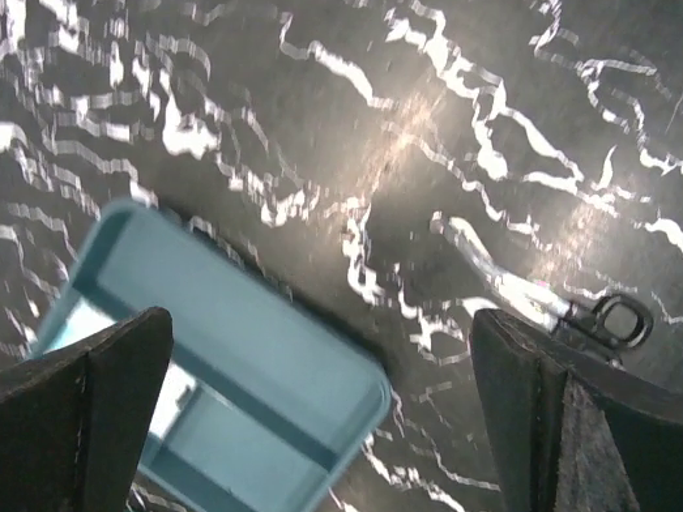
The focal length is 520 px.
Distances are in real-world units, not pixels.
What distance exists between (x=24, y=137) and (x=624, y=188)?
389mm

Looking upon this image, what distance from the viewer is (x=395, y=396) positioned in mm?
335

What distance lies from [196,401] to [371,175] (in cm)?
19.7

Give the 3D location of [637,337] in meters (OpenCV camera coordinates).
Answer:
(0.177, 0.049, 0.301)

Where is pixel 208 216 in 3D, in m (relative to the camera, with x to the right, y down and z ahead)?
(-0.087, -0.026, 0.339)

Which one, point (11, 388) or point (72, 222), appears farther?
point (72, 222)

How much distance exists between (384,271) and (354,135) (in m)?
0.086

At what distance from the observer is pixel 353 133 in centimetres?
31.5

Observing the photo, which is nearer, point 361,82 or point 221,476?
point 361,82

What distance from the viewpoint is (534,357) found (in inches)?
4.05

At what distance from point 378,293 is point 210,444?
0.162m

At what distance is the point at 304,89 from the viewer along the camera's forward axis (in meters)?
0.316

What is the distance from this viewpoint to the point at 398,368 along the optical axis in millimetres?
332

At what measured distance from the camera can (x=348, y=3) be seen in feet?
0.996

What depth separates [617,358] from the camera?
1.000ft

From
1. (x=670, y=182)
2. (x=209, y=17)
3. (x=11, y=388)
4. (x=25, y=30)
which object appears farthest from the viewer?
(x=25, y=30)

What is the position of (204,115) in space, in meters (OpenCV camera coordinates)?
(-0.088, -0.090, 0.329)

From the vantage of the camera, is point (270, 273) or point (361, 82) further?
point (270, 273)

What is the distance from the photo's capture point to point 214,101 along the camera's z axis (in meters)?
0.327

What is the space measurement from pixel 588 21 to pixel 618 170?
0.085 m

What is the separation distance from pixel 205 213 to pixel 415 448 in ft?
0.683

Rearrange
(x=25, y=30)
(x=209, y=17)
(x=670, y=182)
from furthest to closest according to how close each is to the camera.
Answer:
(x=25, y=30) > (x=209, y=17) > (x=670, y=182)

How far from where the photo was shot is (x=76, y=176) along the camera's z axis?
35.2cm
